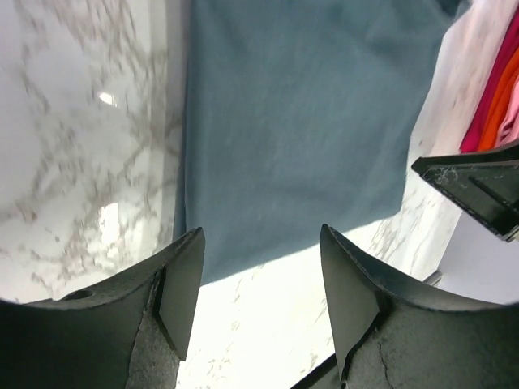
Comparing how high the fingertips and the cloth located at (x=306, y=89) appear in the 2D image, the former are lower.
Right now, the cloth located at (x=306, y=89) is 9.9 centimeters from the gripper tips.
